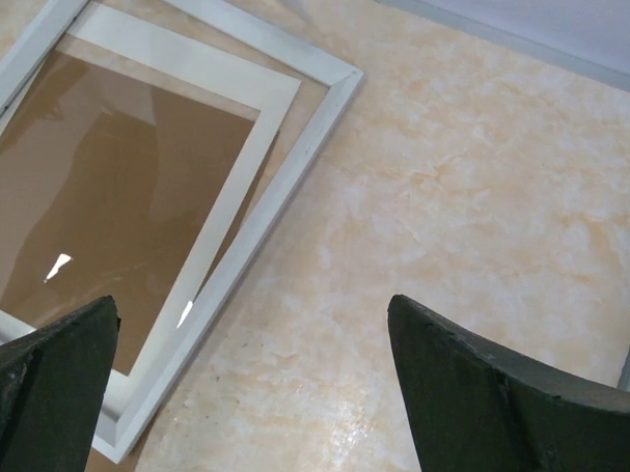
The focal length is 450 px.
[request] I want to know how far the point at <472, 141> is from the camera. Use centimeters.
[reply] ~48.9 centimeters
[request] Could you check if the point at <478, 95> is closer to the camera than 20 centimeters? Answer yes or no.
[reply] no
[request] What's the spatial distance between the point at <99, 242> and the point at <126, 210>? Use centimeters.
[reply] ~4.3 centimeters
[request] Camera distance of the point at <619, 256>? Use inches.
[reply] ~18.6 inches
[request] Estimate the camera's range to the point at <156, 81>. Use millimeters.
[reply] ~484 millimeters
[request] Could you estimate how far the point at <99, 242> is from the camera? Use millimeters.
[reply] ~443 millimeters
